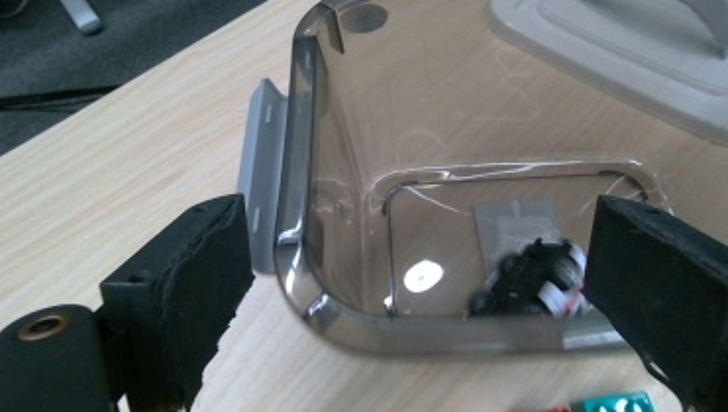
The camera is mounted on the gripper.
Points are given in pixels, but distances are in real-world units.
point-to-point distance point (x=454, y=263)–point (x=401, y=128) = 9.3 centimetres
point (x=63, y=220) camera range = 30.0 centimetres
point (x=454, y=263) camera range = 25.9 centimetres
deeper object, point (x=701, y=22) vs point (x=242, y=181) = point (x=701, y=22)
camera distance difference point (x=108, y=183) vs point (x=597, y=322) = 20.1 centimetres
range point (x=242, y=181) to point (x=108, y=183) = 19.8 centimetres
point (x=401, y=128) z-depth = 27.8 centimetres
